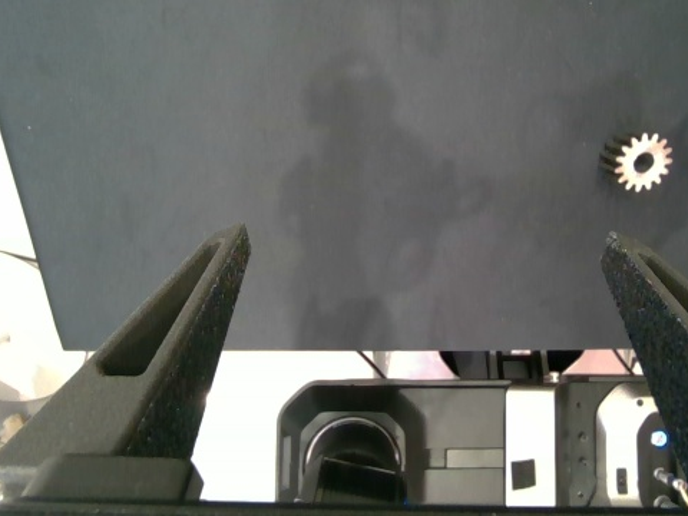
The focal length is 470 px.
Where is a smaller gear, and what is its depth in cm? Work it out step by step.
Position in the image: (637, 159)
Endpoints: (636, 135), (636, 191)
Apparent span = 191 − 135 = 56 px
Physical span ≈ 4.1 cm
Depth = focal length × physical span / apparent span = 470 × 4.1 / 56 = 34.4 cm
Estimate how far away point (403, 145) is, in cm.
34.8
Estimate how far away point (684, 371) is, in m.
0.09
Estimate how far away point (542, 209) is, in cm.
37.2
